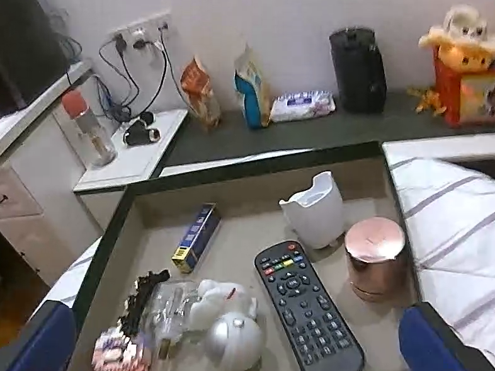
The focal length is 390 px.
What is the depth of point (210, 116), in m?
1.220
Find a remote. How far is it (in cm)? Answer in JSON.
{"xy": [327, 351], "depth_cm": 25.1}
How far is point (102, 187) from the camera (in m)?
1.126
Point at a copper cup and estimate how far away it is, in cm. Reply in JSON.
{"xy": [376, 242], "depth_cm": 27.0}
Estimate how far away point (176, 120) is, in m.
1.287
